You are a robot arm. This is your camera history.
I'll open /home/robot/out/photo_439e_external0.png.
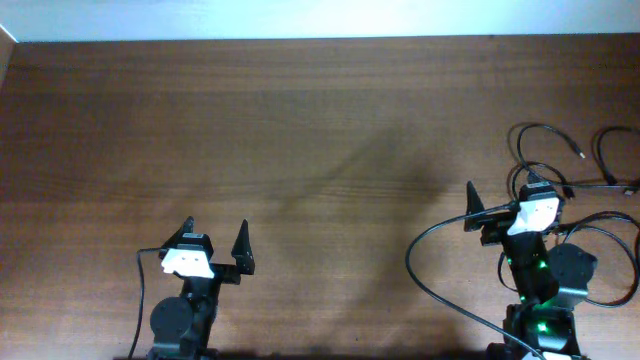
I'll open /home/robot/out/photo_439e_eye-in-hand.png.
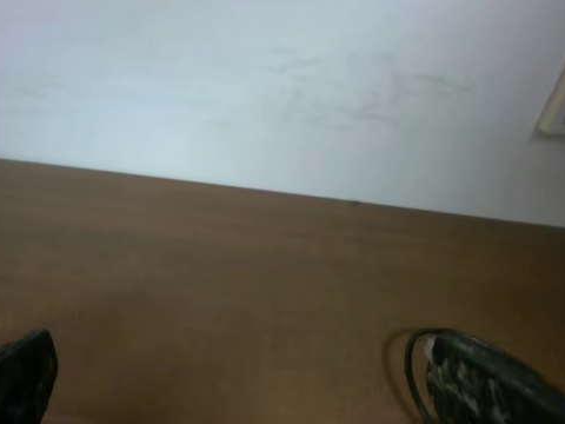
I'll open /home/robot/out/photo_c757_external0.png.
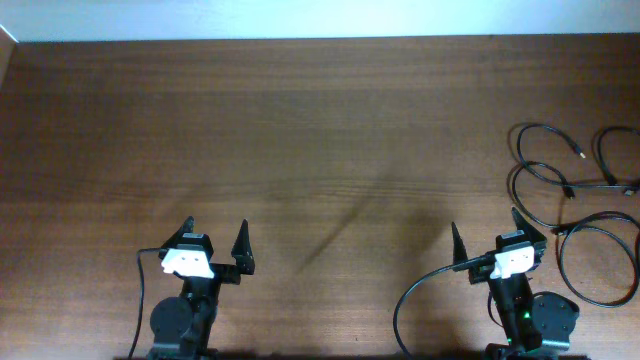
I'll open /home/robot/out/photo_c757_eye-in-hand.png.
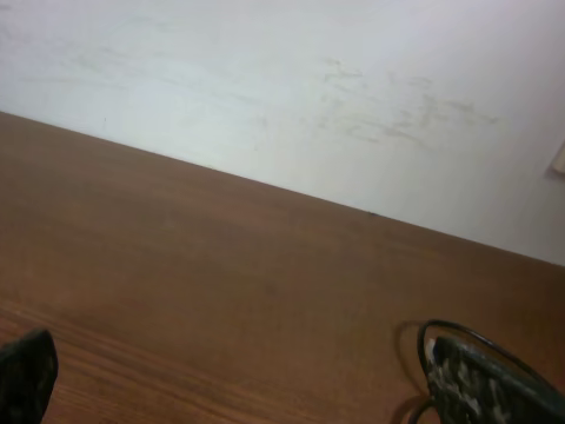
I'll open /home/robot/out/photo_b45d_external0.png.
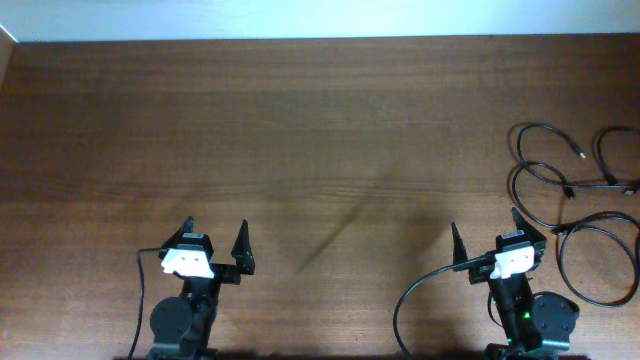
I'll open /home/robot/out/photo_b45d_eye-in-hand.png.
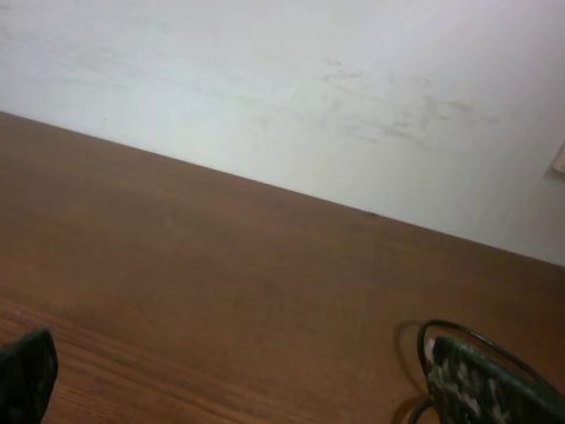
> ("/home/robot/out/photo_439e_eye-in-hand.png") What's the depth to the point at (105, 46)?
I'd estimate 49.8 centimetres.
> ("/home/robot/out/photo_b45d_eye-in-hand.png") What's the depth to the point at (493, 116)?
The point at (493, 116) sits about 55.7 centimetres away.
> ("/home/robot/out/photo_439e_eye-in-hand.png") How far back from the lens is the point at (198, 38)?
I'd say 49.0 centimetres.
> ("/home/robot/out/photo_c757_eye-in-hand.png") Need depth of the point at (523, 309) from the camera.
Depth: 49.2 centimetres.
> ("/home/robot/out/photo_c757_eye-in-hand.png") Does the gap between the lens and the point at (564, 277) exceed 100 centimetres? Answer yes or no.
No.
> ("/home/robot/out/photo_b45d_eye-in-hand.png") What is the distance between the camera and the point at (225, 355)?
30.9 centimetres, roughly.
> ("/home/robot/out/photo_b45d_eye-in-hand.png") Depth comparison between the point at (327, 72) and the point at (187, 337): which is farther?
That's the point at (327, 72).
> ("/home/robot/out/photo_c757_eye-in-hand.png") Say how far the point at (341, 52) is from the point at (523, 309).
approx 40.3 centimetres
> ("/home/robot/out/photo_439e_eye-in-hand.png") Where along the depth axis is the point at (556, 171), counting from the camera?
56.1 centimetres or so.
